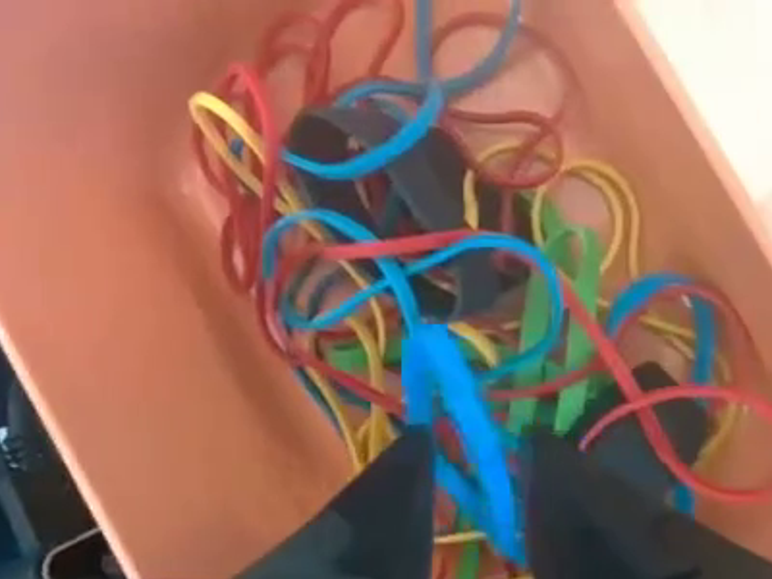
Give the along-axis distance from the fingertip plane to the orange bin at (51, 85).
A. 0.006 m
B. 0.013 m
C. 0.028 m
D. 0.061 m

D.

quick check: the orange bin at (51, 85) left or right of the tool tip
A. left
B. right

A.

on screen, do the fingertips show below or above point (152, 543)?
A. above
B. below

A.

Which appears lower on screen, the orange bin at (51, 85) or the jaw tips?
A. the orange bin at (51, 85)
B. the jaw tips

B.

